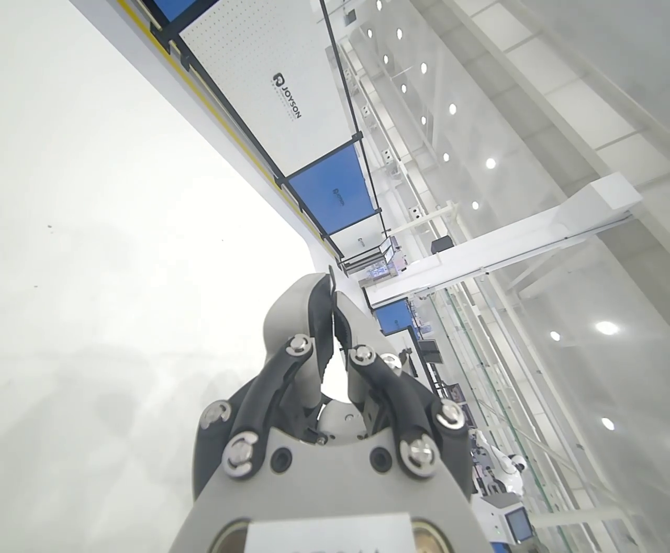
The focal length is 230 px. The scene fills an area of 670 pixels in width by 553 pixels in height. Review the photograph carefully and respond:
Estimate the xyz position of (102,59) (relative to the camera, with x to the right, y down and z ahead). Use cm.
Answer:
(-25.3, -24.8, 26.4)

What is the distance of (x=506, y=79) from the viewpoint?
2.72 meters

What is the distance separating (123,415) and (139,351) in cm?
4.8

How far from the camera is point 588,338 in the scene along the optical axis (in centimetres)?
285.0

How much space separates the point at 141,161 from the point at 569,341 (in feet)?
15.10

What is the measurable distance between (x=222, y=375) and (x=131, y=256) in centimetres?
16.1

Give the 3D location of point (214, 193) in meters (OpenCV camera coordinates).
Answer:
(-0.185, -0.142, 0.384)

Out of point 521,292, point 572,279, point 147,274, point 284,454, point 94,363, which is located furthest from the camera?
point 521,292

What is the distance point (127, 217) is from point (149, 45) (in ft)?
6.08

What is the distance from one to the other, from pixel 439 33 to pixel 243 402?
519.5 cm

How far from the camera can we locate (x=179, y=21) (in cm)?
129.3

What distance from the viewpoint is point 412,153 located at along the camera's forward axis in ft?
14.93

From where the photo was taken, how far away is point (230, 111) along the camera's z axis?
1.69 metres

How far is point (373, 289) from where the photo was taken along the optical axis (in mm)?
3457

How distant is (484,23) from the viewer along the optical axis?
2.75m

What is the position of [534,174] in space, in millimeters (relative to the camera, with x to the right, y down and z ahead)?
(2407, -1215, 2685)

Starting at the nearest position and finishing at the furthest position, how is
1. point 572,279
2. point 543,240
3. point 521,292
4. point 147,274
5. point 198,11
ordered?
point 147,274 < point 198,11 < point 543,240 < point 572,279 < point 521,292

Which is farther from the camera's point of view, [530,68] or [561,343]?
[561,343]

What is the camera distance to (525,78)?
2.42 metres

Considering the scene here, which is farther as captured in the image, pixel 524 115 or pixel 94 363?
pixel 524 115

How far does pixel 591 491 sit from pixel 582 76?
5.20m

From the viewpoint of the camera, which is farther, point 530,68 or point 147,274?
point 530,68

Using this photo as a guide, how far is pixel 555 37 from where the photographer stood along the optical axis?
2.35m
